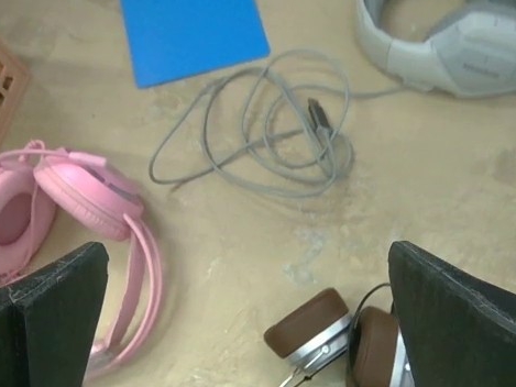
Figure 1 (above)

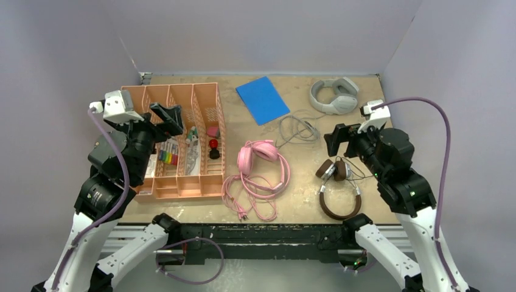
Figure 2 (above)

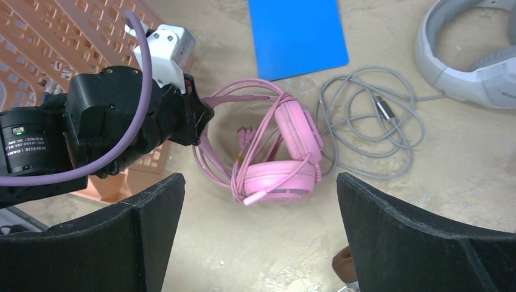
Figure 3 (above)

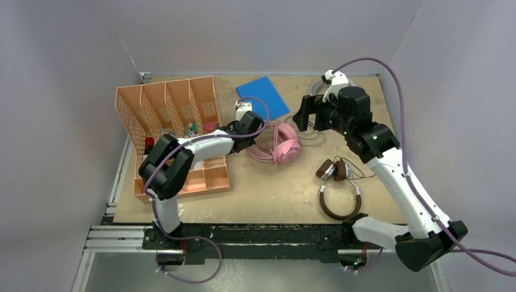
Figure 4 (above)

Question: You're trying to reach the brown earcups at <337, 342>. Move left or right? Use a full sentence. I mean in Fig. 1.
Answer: Relative to my fingers, the brown earcups at <337, 342> is on my right.

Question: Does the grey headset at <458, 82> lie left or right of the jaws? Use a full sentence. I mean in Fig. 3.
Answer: Horizontally, the grey headset at <458, 82> is offset from the gripper to the right.

